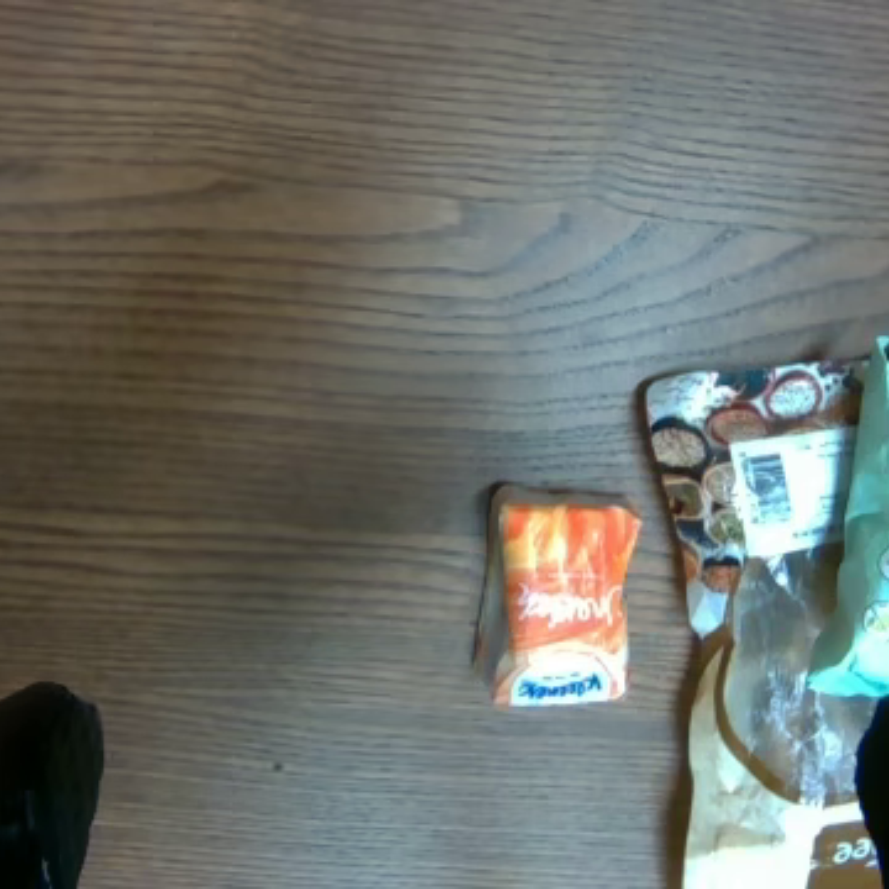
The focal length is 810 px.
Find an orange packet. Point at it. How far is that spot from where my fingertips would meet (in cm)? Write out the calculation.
Where the fingertips would meet: at (464, 730), depth: about 9.5 cm
Orange packet: at (554, 616), depth: about 27.5 cm
Forward = object depth - fingertip depth = 27.5 - 9.5 = 18.0 cm
Right of the fingertips: about 2.9 cm
Down from the fingertips: about 2.4 cm
Distance = sqrt(forward^2 + right^2 + down^2) = sqrt(18.0^2 + 2.9^2 + 2.4^2) = 18.4 cm
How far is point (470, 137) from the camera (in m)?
0.282
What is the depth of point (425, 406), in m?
0.294
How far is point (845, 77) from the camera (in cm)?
28.8
